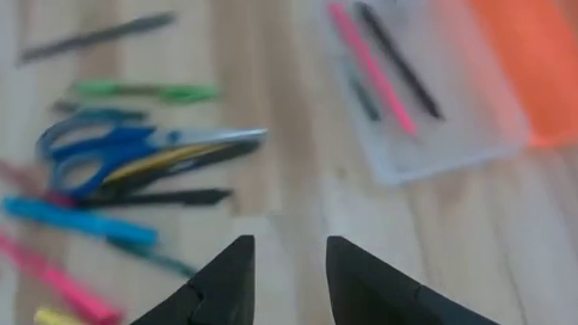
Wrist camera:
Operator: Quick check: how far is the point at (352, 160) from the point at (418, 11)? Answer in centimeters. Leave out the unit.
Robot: 18.1
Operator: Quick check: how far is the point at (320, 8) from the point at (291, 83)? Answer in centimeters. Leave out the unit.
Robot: 9.2
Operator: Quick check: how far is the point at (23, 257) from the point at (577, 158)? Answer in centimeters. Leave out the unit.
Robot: 49.3
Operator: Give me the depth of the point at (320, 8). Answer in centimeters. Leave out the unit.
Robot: 40.8
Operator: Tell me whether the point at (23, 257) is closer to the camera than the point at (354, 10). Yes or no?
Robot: yes
